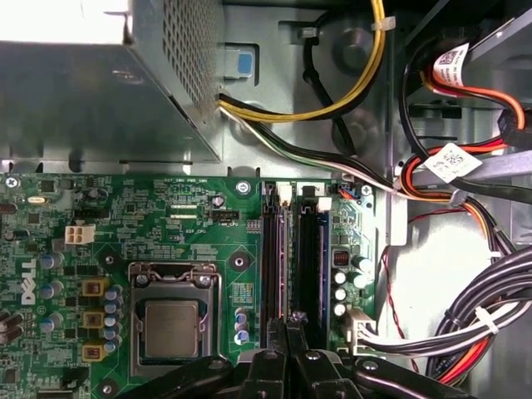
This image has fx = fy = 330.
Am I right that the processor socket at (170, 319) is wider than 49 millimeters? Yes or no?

No

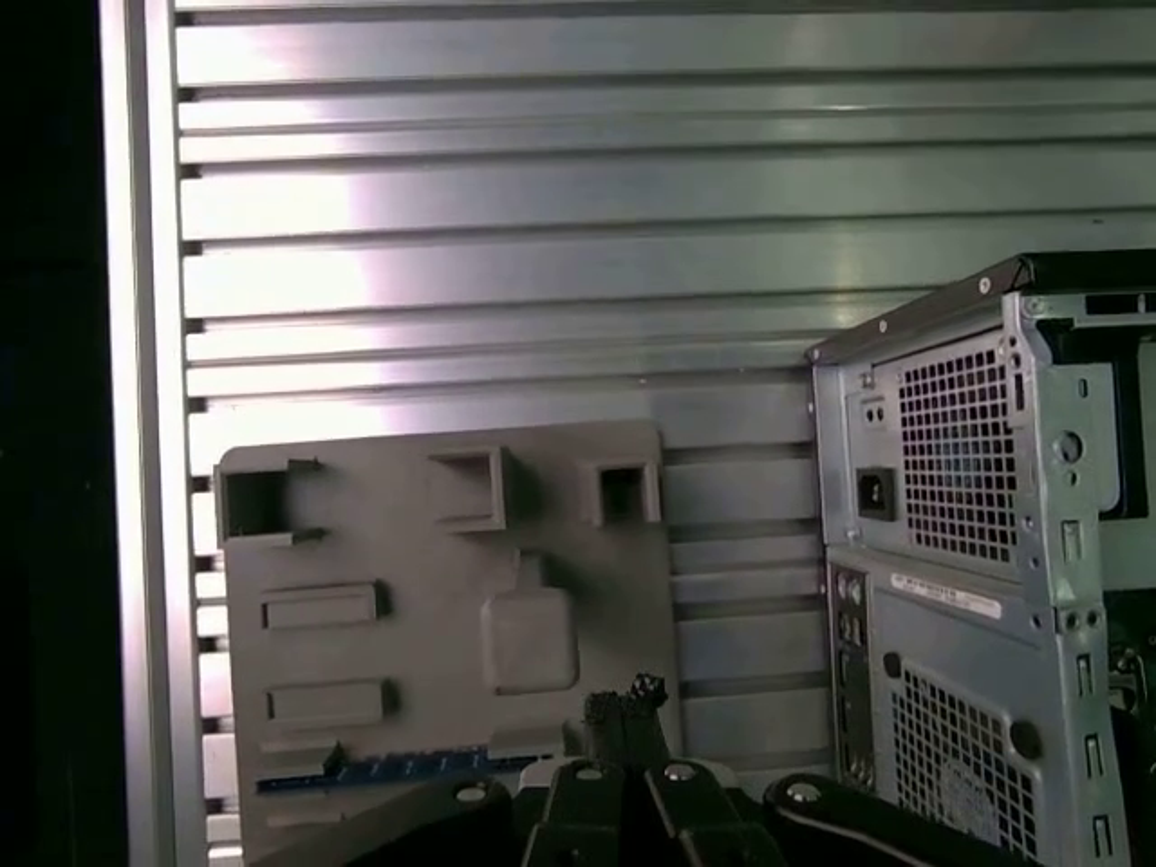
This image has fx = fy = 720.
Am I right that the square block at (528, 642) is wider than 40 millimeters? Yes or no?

No

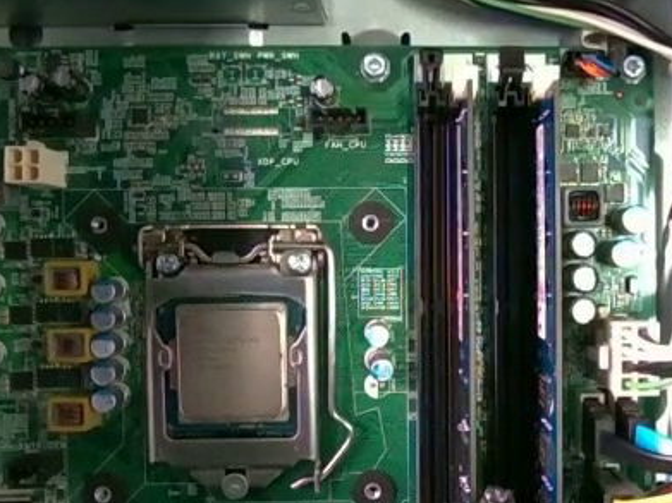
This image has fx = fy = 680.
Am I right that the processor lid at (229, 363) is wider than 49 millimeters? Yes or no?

No

